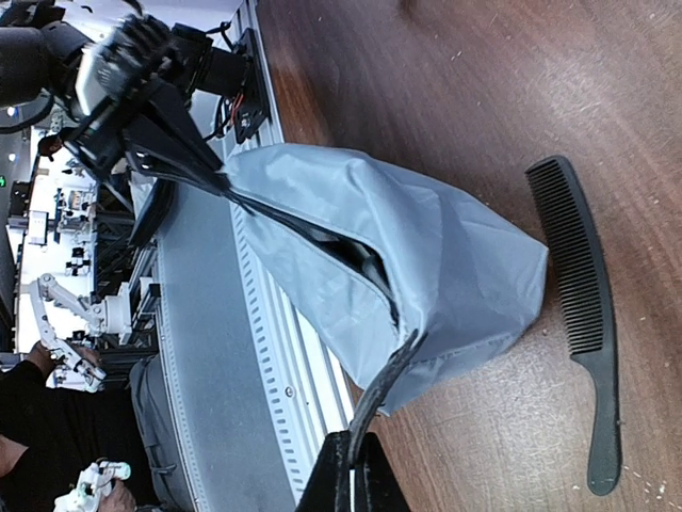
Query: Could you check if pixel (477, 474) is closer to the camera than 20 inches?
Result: Yes
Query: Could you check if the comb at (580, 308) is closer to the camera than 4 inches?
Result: No
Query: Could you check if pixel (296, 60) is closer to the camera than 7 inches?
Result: No
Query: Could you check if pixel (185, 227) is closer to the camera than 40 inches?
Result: Yes
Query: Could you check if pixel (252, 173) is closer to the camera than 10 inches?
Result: Yes
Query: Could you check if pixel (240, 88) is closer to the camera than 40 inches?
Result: Yes
